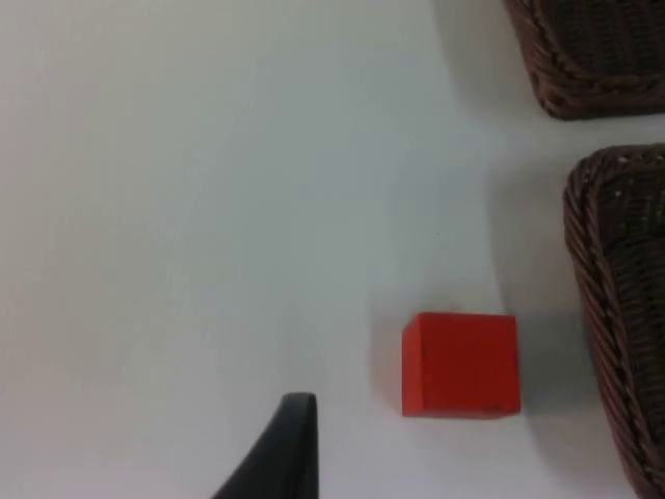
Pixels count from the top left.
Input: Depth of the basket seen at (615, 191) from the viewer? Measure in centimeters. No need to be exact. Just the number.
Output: 35
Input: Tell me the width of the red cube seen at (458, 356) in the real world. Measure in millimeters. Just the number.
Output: 62
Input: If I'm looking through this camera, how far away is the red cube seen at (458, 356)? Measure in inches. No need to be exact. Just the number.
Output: 12
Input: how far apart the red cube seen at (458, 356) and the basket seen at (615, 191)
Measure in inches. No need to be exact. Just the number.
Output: 5
